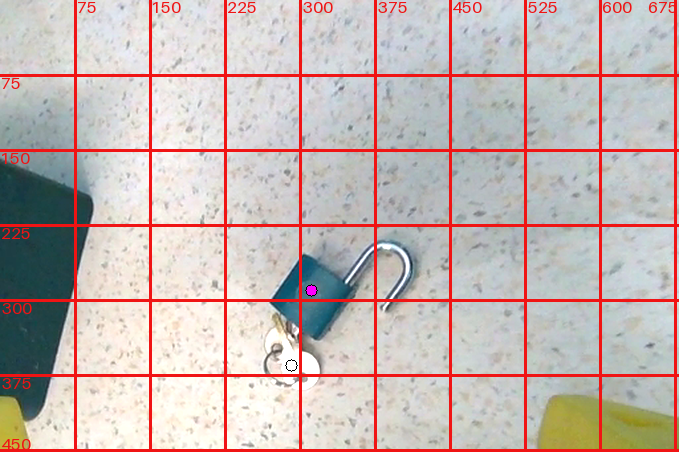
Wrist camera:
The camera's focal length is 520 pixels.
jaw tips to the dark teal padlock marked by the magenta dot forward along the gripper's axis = 9.8 cm
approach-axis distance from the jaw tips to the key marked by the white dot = 9.1 cm
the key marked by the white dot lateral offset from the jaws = 0.5 cm to the right
